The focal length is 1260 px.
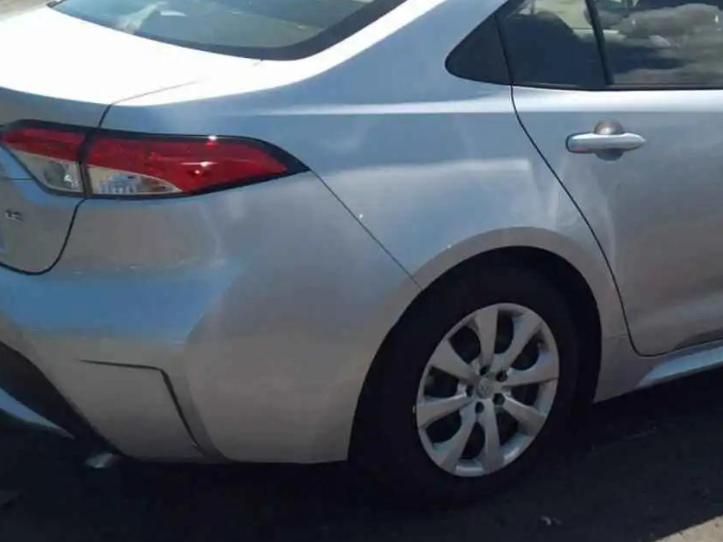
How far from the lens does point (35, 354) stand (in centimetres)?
321

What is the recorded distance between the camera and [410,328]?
11.0 ft

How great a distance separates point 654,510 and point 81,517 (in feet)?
5.48

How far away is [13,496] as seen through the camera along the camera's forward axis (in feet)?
12.3

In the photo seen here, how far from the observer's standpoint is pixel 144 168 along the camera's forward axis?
3.08 metres

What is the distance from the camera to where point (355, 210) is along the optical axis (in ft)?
10.5

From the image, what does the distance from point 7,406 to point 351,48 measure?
130 cm

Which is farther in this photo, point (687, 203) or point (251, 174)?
point (687, 203)

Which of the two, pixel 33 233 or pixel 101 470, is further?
pixel 101 470

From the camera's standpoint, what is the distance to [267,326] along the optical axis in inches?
124

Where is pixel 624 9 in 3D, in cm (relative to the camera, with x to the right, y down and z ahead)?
(81, -80, 382)

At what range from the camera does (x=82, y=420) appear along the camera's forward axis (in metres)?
3.24

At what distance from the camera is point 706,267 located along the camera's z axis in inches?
154

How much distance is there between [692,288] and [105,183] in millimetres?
1853

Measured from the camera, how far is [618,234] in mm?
3657

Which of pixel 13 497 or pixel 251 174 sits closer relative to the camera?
pixel 251 174

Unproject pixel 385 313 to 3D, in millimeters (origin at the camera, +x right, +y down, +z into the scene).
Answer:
(65, 111, 3269)

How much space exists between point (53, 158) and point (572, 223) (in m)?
1.40

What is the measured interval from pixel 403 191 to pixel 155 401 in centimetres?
81

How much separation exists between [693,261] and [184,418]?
1.67 meters

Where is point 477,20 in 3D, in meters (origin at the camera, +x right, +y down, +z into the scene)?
(0.33, -0.70, 3.53)
